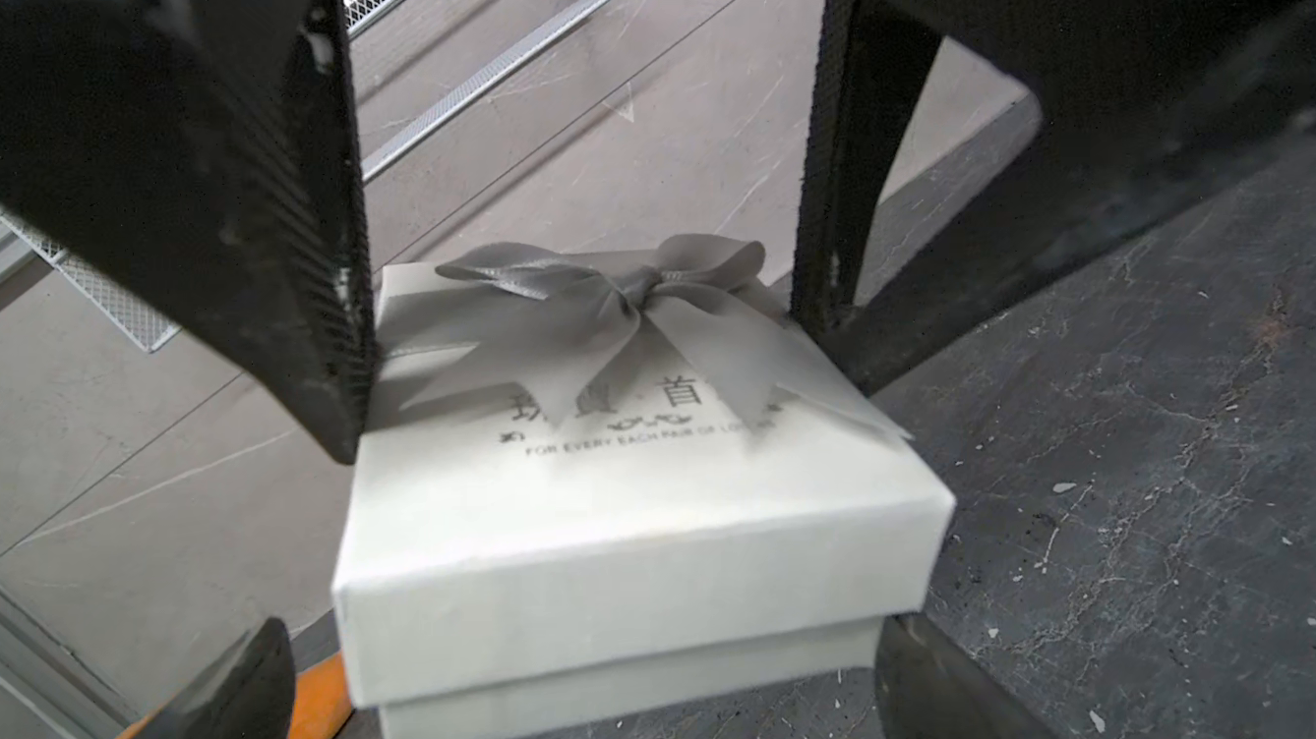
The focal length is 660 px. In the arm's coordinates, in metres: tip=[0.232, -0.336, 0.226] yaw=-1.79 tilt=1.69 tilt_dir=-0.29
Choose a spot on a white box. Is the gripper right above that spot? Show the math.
White box: pixel (625, 540)
Where the gripper would land: (586, 660)
Error right in the image ~ 0.017 m
Error up in the image ~ -0.009 m (measured in the arm's xy plane; from this camera angle, the point appears above the landing spot)
Image right, in the arm's axes = (cos(yaw), sin(yaw)) = (cos(-1.79), sin(-1.79)) = (-0.217, -0.976)
Image up, in the arm's axes = (-sin(yaw), cos(yaw)) = (0.976, -0.217)
Move = error right * image right + error up * image up = 0.017 * (-0.217, -0.976) + (-0.009) * (0.976, -0.217) = (-0.012, -0.015) m
Target = tip + move = (0.232, -0.336) + (-0.012, -0.015) = (0.220, -0.351) m
Distance to move = sqrt((-0.012)**2 + (-0.015)**2) = 0.019 m
Lined up (within 0.02 m)? 0.019 < 0.02, so yes
